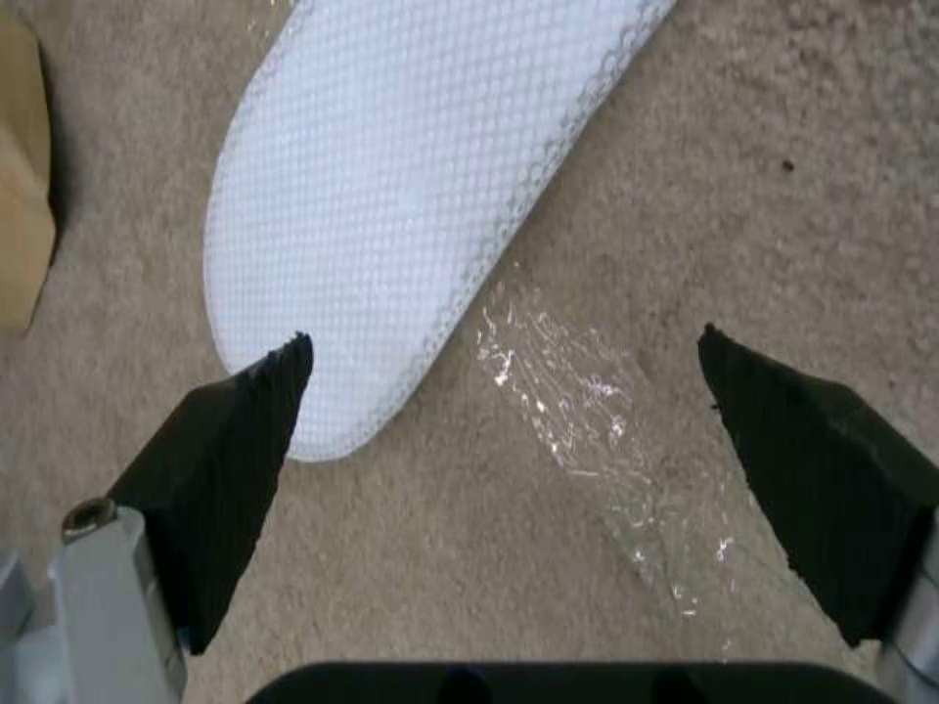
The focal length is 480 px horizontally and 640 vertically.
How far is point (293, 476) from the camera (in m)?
0.22
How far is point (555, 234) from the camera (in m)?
0.16
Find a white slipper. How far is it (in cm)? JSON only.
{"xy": [411, 187], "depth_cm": 17.3}
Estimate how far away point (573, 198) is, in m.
0.16
